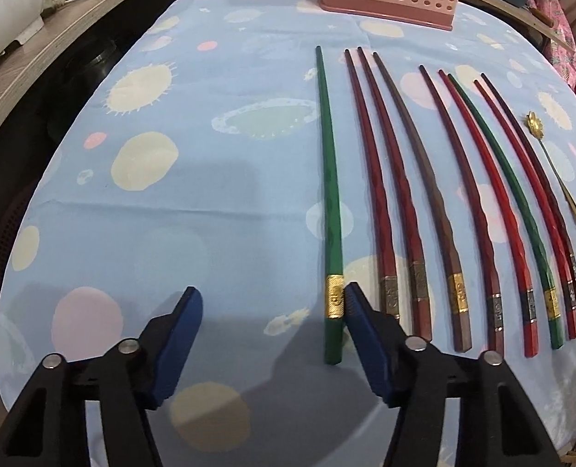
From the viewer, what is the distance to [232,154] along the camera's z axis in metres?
0.159

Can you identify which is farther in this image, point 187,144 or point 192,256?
point 187,144

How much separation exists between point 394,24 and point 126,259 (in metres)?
0.355

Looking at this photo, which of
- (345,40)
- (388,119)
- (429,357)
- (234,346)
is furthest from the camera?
(345,40)

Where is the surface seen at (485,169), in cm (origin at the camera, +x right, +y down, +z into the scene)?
(13.9, -4.2, 15.9)

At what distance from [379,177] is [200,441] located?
161 mm

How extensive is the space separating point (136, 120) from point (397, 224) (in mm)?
189

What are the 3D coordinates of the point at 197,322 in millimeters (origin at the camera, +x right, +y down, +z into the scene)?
(-38, 38, 112)

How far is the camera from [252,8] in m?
0.262

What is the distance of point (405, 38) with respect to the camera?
0.229m

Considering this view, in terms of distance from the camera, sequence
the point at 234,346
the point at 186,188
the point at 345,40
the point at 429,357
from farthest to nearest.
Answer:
1. the point at 345,40
2. the point at 186,188
3. the point at 234,346
4. the point at 429,357

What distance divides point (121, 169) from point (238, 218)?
8.9 cm

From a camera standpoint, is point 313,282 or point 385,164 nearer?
point 313,282

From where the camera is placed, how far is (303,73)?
0.637 ft

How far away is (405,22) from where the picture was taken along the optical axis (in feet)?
0.838

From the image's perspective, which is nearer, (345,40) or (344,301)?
(344,301)

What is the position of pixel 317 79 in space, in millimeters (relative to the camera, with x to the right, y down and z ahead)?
(24, -116, 191)

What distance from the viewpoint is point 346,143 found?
0.164 m

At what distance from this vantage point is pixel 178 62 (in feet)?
0.678

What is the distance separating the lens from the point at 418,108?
180 millimetres

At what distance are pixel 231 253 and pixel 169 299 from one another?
3.8 cm

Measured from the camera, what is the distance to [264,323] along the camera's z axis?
121mm

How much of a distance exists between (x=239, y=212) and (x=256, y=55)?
0.156 m
